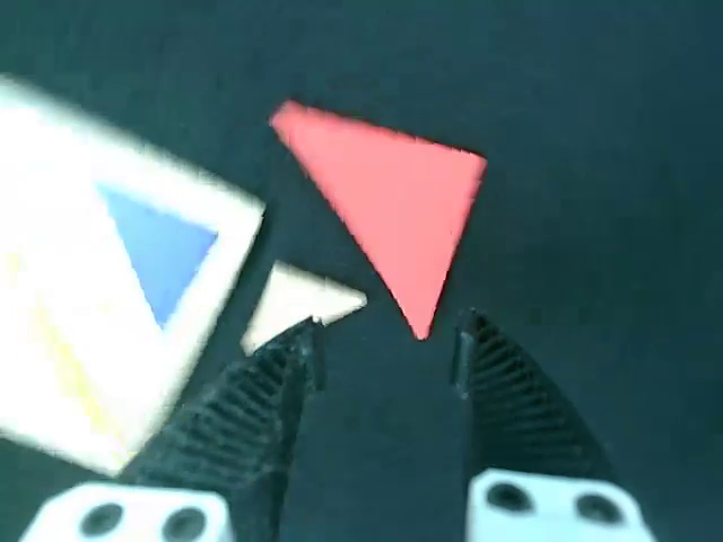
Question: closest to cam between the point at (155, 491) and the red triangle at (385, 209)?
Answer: the point at (155, 491)

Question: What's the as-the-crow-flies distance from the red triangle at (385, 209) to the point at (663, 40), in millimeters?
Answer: 108 millimeters

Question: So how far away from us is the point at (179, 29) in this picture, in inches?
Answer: 6.4 inches

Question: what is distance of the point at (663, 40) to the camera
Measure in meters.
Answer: 0.171 meters

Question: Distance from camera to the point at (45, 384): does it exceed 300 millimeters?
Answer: no

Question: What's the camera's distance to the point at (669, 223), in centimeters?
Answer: 18.9 centimeters

